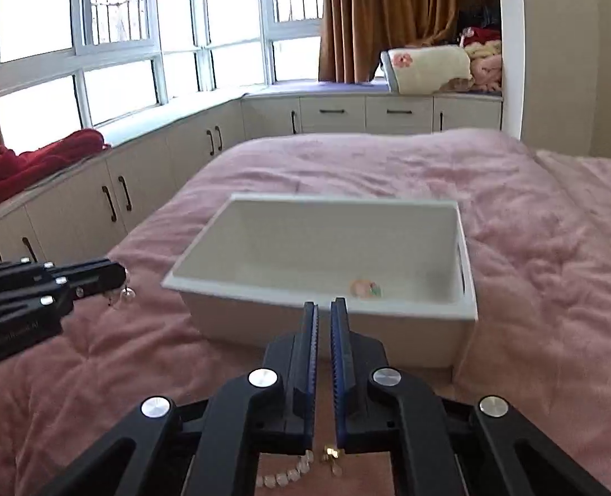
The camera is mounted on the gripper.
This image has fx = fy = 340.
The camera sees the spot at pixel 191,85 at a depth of 234 cm.
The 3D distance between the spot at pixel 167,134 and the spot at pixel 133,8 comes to 125 cm.
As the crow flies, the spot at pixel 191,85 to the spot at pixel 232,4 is 72 cm.
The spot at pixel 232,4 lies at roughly 210 cm from the camera.
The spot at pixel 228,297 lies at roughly 30 cm from the camera.
